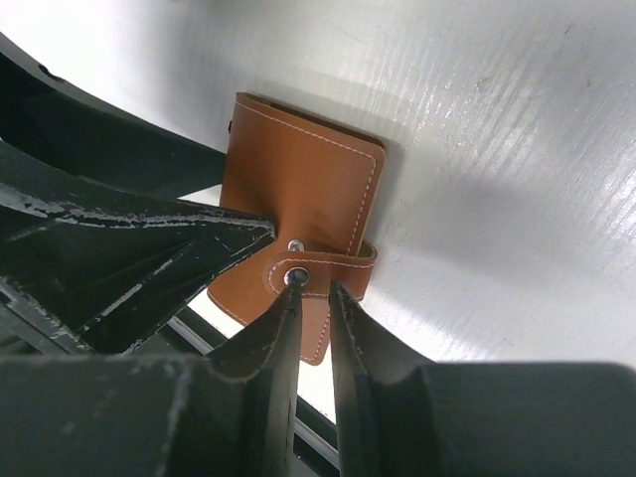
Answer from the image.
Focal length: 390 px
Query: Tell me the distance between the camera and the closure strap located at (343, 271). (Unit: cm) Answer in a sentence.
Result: That's 16.2 centimeters.
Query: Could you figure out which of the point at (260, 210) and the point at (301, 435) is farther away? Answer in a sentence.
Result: It would be the point at (301, 435).
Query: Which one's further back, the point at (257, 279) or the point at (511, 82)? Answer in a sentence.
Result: The point at (257, 279) is farther.
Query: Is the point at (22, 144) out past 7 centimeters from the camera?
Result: Yep.
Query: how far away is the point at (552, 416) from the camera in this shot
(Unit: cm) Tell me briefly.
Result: 3.2 centimeters from the camera.
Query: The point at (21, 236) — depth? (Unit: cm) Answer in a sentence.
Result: The point at (21, 236) sits about 10.7 centimeters away.
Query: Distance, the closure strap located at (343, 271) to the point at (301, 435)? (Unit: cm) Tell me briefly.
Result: ~12.4 centimeters
